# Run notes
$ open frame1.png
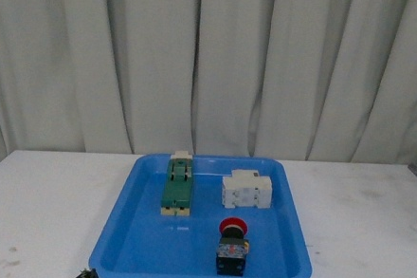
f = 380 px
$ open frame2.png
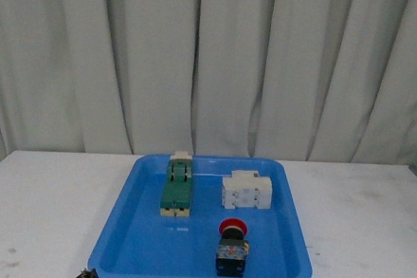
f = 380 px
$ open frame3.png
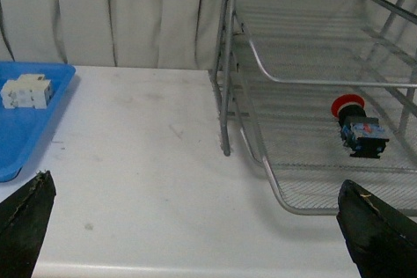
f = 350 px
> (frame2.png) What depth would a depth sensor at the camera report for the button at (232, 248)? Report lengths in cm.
46.2
